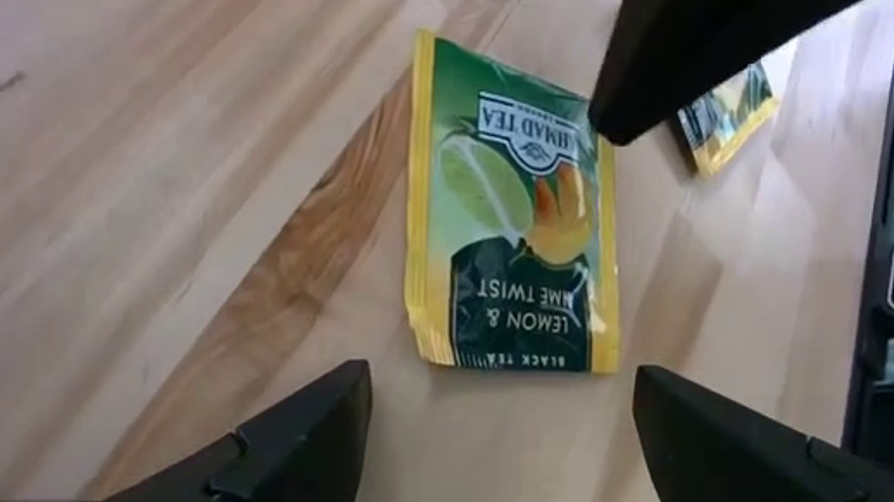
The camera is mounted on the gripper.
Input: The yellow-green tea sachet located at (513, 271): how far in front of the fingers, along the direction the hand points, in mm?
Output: 25 mm
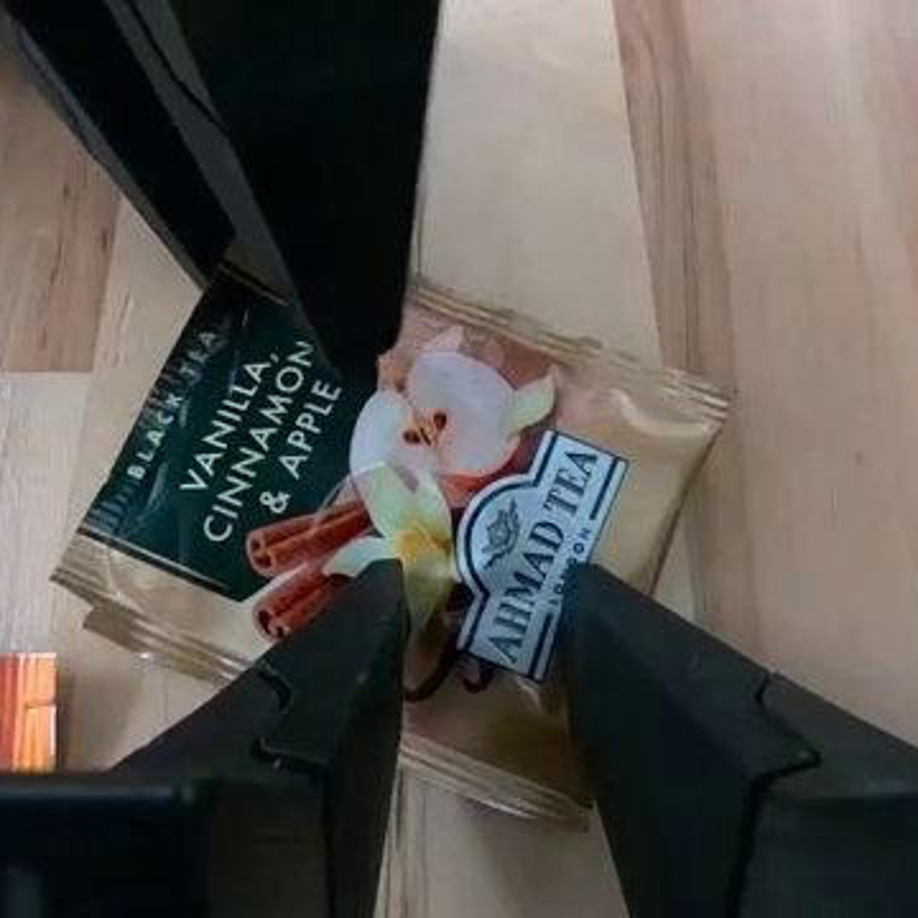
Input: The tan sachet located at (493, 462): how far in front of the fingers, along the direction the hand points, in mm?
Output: 5 mm
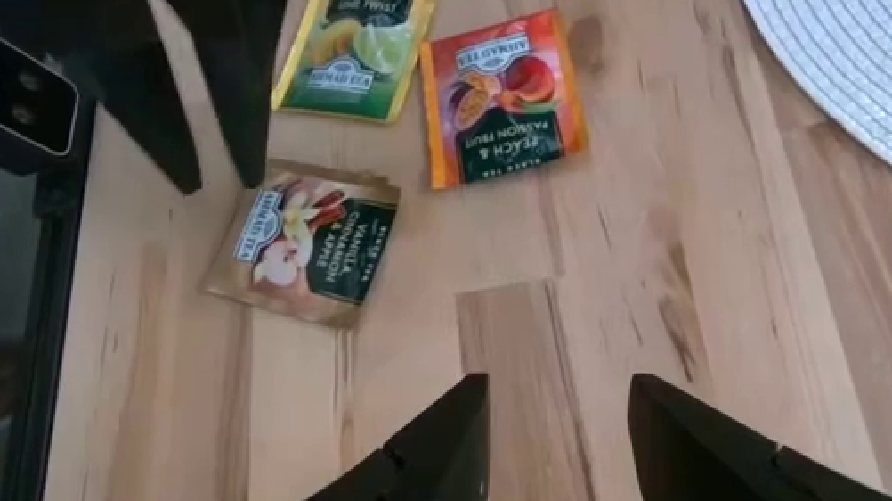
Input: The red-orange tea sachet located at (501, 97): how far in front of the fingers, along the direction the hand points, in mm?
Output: 159 mm
